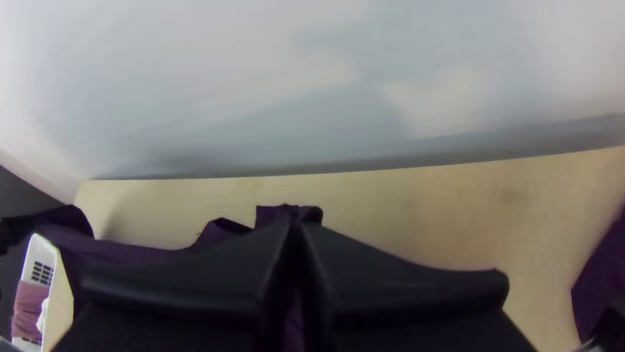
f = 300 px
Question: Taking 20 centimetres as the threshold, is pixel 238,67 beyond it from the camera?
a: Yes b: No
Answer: a: Yes

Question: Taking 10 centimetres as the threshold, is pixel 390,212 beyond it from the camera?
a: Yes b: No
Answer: a: Yes

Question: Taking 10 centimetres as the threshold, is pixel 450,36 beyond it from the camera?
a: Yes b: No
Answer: a: Yes

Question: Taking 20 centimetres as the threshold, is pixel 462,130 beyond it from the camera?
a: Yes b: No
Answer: a: Yes

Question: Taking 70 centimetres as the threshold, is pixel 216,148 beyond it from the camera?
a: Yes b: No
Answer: b: No

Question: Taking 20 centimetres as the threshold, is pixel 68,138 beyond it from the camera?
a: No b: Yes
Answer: b: Yes

